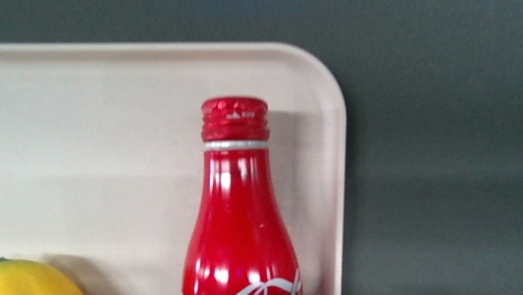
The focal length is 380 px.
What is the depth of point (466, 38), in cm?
18.3
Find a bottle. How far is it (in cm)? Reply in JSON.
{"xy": [241, 284], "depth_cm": 14.3}
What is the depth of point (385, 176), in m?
0.190
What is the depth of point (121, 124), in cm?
19.1
